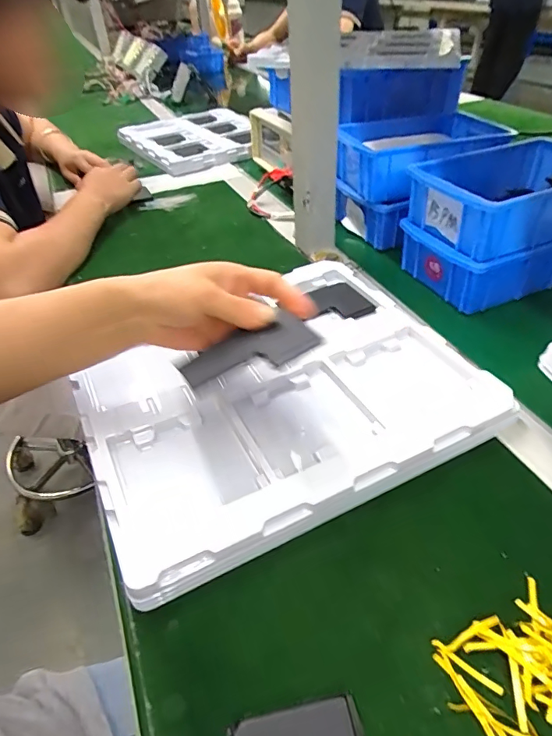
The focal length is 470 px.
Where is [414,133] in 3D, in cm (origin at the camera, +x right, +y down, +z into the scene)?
(19.3, -32.6, 65.5)

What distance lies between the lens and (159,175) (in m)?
0.86

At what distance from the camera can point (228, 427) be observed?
378 millimetres

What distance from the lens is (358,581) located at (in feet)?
0.96

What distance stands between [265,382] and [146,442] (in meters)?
0.11

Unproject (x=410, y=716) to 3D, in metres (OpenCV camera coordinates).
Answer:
(0.069, 0.178, 0.241)

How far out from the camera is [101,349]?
359mm

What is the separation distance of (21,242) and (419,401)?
50.3 cm

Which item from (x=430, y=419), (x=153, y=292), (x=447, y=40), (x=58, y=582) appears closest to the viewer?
(x=153, y=292)

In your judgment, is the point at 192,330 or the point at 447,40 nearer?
the point at 192,330

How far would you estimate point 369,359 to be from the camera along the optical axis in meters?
0.44

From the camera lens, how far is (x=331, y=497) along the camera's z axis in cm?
31.6

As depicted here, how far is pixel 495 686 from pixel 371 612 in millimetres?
70

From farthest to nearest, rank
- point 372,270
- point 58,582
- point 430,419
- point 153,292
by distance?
point 58,582 → point 372,270 → point 430,419 → point 153,292

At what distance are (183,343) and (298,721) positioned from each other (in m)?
0.25

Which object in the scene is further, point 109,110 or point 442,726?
point 109,110

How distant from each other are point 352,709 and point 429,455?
6.70 inches

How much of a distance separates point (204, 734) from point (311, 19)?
0.57 metres

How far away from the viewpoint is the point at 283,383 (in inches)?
16.08

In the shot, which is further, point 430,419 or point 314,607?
point 430,419

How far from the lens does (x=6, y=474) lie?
1115mm

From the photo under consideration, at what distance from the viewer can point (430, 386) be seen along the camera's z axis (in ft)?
1.32

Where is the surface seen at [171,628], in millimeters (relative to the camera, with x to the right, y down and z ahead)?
(-61, 154, 278)
